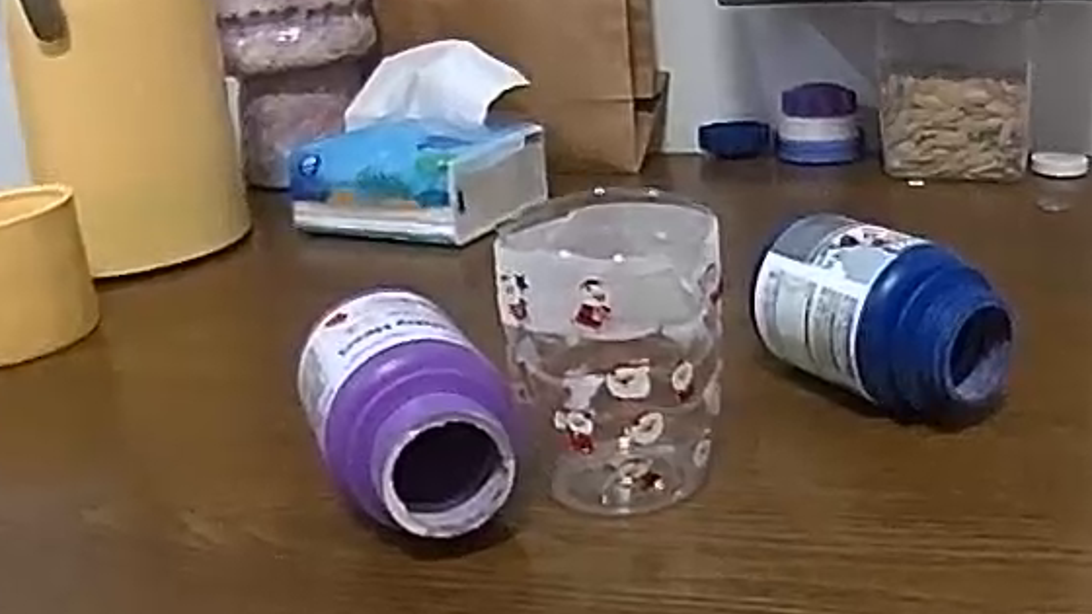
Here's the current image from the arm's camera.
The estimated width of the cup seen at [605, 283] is 6.7 cm.
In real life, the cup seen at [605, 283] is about 10.9 cm long.
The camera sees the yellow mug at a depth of 58.1 cm.
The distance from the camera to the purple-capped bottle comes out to 35.7 cm.
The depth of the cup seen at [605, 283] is 35.1 cm.
